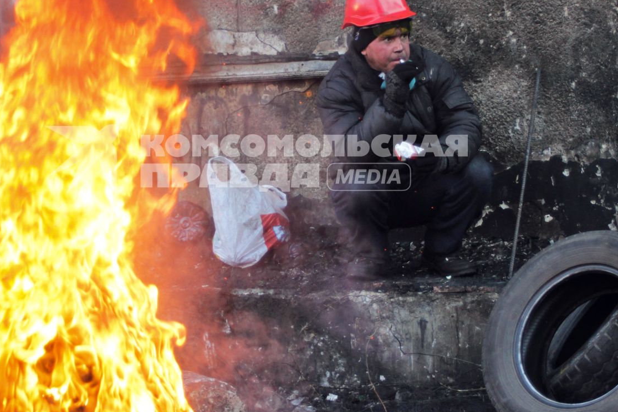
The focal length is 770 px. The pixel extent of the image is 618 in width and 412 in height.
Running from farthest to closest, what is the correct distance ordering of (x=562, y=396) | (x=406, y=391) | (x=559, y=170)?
(x=559, y=170) > (x=406, y=391) > (x=562, y=396)

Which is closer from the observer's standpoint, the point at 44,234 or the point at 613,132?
the point at 44,234

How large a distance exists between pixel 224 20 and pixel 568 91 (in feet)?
7.84

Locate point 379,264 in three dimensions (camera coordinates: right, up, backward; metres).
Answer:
(0.42, -0.35, -4.67)

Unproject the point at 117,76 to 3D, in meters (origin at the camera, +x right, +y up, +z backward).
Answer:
(-1.33, 0.90, -5.23)

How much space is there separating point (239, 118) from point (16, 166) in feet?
6.13

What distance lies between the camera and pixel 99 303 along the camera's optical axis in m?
3.57

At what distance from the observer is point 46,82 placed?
461 centimetres

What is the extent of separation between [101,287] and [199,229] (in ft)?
5.25

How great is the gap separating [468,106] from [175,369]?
7.71 feet

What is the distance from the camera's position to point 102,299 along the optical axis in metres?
3.59

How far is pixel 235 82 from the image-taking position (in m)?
5.43

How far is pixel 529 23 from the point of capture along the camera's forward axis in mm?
4959

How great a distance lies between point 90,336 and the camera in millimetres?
3412

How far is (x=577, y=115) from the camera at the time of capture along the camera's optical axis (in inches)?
196

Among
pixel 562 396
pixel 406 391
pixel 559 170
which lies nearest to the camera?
pixel 562 396

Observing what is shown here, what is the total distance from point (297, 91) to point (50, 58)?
5.56 ft

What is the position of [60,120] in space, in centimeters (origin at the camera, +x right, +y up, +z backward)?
(-149, 51, -448)

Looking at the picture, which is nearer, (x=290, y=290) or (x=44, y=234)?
(x=44, y=234)

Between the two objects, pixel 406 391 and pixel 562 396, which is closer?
pixel 562 396

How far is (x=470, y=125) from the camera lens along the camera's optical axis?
461 cm

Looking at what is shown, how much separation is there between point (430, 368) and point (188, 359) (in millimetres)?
1424

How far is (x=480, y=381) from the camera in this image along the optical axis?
4.24 m
